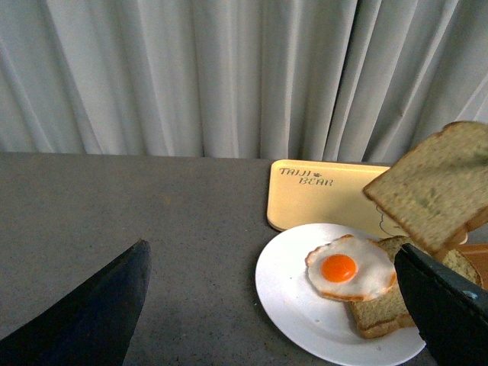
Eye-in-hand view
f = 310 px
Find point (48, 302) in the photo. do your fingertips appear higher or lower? higher
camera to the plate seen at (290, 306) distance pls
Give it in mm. 350 mm
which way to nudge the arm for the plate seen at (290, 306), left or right right
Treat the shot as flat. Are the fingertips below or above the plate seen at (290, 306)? above
